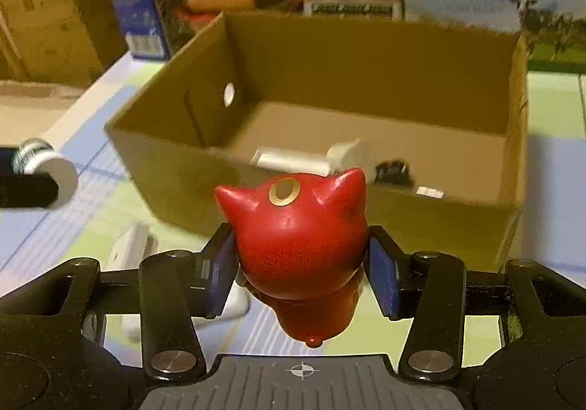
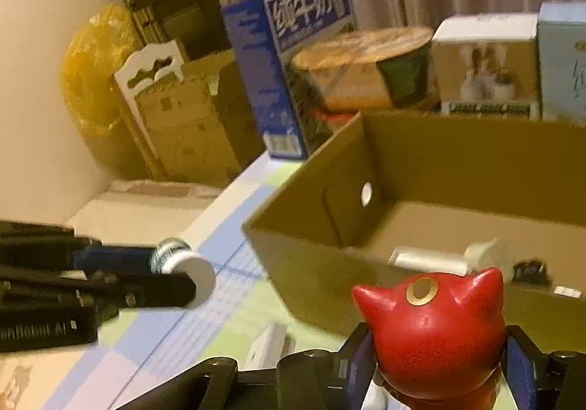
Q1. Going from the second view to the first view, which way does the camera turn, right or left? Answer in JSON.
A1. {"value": "right"}

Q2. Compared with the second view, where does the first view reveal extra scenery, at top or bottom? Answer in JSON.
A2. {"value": "bottom"}

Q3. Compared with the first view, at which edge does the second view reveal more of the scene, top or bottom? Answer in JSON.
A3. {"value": "top"}

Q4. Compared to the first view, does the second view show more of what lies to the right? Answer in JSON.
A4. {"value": "no"}

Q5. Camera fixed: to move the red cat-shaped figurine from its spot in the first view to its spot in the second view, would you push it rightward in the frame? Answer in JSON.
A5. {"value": "yes"}

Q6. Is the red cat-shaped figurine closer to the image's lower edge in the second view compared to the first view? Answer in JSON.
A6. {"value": "yes"}

